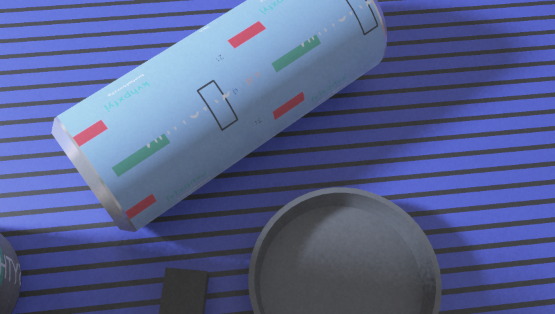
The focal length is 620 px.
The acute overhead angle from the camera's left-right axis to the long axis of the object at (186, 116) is 38°.
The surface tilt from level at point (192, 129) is 35°.
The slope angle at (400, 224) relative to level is 77°.
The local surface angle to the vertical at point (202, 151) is 34°.
